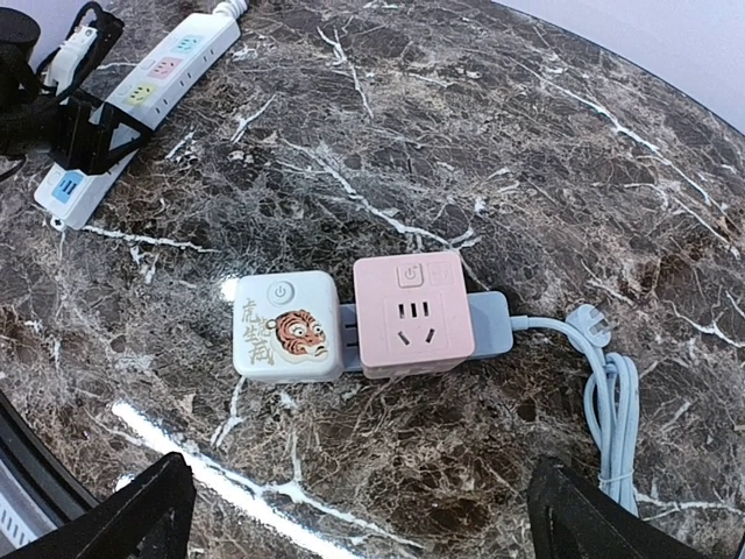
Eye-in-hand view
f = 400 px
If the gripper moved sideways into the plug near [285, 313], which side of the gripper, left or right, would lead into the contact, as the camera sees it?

Left

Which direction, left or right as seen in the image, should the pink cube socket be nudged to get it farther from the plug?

Right

